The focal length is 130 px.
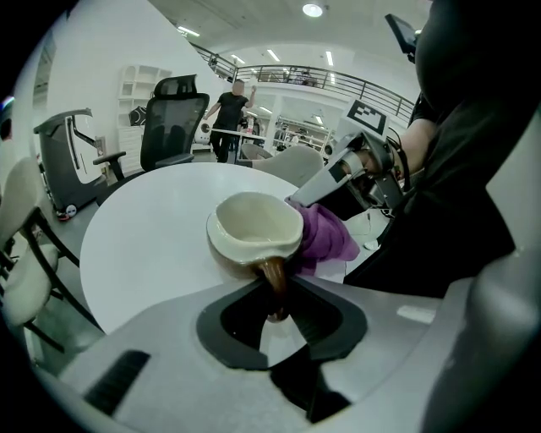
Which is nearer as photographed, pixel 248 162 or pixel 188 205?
pixel 188 205

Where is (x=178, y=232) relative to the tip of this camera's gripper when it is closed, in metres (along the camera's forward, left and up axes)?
(0.050, 0.146, 0.028)

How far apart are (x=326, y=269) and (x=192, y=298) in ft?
0.550

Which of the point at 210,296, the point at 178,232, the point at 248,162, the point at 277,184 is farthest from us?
the point at 248,162

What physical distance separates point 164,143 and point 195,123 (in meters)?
0.268

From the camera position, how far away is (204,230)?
0.586 ft

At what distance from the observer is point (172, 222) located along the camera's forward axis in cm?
16.9

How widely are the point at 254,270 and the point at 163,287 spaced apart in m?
0.106

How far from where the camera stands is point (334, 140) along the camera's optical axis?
0.175 meters

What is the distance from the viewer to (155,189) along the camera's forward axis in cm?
21.7

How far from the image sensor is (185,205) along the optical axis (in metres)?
0.208

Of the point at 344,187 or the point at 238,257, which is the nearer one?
the point at 238,257

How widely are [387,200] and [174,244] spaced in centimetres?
28.4

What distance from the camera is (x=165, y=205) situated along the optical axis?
193 millimetres

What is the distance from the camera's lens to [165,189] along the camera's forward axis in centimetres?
22.5

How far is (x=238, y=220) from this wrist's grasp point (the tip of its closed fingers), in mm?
73

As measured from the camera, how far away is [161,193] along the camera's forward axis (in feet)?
0.697

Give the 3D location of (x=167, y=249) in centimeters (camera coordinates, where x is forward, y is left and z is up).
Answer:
(13.4, 13.7, -4.4)

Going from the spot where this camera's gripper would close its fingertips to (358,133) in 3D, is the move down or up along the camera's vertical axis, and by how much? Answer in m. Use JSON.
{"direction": "up", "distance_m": 0.156}

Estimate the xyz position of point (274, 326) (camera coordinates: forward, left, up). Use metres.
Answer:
(0.101, 0.000, -0.107)

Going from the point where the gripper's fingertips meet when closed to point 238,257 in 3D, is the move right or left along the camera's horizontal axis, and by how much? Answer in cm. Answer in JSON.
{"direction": "left", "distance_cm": 3.6}

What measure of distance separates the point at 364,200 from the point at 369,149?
0.071 meters

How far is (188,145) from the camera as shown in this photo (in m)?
0.718

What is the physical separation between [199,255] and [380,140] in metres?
0.266

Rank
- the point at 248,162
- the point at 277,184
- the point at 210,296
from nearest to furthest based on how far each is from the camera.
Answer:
the point at 210,296 < the point at 277,184 < the point at 248,162

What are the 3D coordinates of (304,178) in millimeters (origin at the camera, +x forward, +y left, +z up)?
(731, -182, 224)
